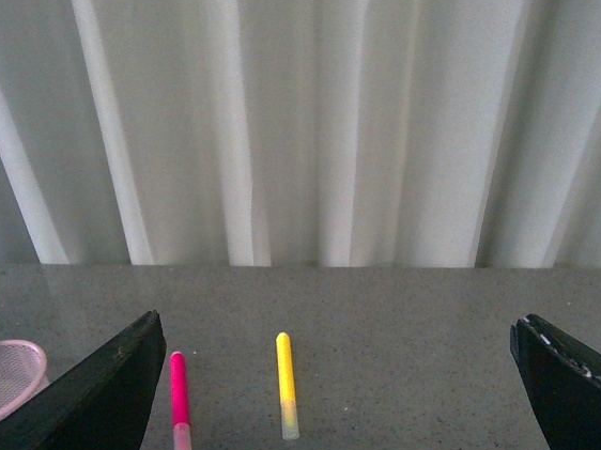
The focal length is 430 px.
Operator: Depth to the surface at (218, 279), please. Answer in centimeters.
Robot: Roughly 62.9 centimeters from the viewpoint.
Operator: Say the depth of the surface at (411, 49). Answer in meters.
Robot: Roughly 0.530 meters from the viewpoint.
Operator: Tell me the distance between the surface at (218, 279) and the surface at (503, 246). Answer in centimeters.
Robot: Straight line: 44.4 centimeters.
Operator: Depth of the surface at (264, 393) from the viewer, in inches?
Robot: 17.4 inches or so.
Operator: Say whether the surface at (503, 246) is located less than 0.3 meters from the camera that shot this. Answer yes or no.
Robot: no
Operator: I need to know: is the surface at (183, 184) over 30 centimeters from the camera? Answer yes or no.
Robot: yes
